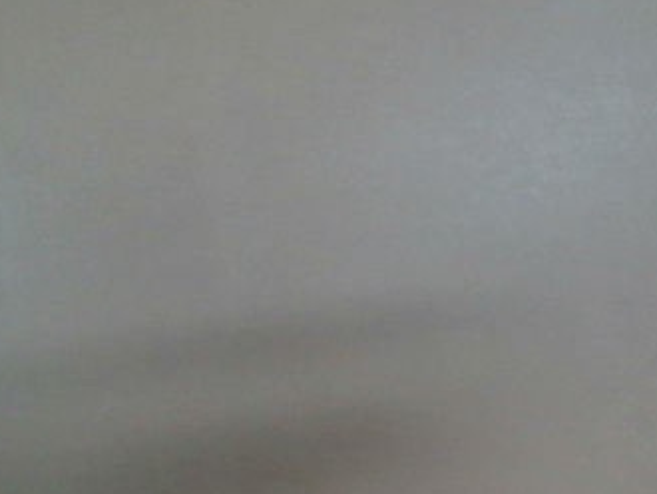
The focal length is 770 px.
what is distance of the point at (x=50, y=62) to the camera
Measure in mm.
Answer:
643 mm
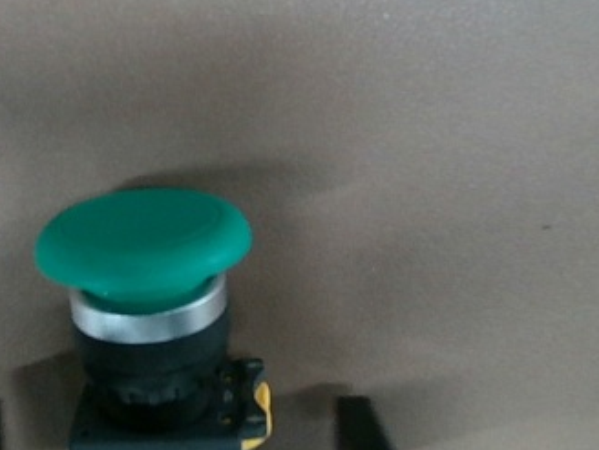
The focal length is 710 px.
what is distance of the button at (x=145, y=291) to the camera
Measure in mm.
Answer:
118 mm
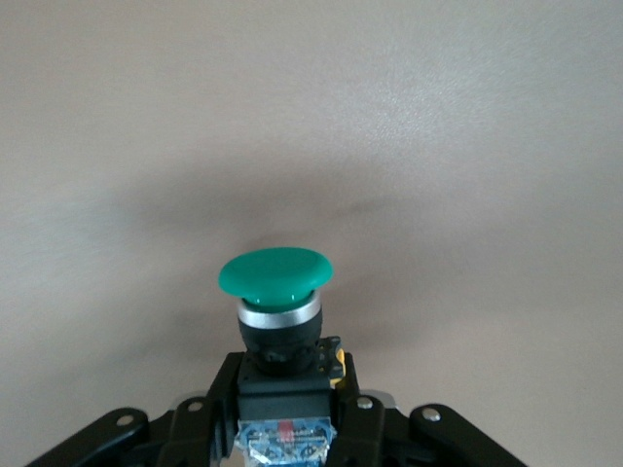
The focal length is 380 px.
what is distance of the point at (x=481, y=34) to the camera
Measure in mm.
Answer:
165 mm
